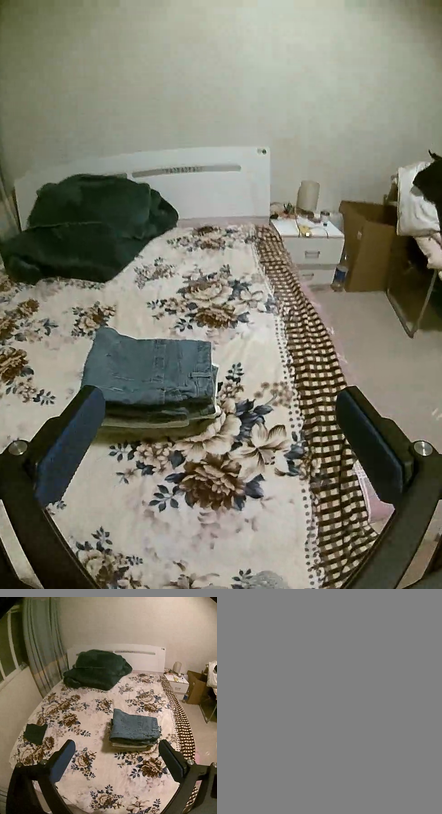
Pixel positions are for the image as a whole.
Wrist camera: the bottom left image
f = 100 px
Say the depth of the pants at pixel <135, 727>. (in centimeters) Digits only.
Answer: 59.4
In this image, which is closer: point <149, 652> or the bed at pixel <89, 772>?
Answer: bed at pixel <89, 772>
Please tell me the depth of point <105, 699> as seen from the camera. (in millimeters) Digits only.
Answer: 1076
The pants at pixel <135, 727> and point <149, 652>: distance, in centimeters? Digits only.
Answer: 144.8
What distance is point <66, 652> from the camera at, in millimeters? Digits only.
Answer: 1682
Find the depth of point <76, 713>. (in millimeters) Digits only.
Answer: 954
